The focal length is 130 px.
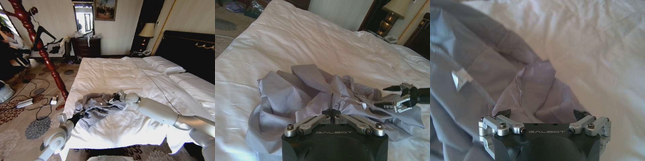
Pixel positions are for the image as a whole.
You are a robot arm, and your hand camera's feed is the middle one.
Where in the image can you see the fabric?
(299, 97)

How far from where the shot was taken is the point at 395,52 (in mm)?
1451

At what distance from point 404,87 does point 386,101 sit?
0.086 metres

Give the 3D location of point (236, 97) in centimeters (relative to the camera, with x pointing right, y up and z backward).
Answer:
(-20.6, -3.7, -31.2)

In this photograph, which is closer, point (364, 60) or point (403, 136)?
point (403, 136)

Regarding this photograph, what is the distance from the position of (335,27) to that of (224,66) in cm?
132.9

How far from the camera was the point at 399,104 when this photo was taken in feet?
1.295

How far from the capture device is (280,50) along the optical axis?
0.585 m

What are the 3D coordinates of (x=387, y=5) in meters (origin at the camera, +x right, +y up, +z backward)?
(1.129, 1.346, -2.305)

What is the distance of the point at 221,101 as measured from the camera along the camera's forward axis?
0.286 m

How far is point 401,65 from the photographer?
1065 mm

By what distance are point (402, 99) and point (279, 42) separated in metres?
0.568

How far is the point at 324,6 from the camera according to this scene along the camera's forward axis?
3.291 metres

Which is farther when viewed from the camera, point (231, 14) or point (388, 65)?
point (231, 14)

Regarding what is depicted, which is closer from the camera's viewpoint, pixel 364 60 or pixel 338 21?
pixel 364 60

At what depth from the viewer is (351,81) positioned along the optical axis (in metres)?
0.514

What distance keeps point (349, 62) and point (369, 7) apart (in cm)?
343.3

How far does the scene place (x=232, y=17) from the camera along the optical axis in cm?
214.0
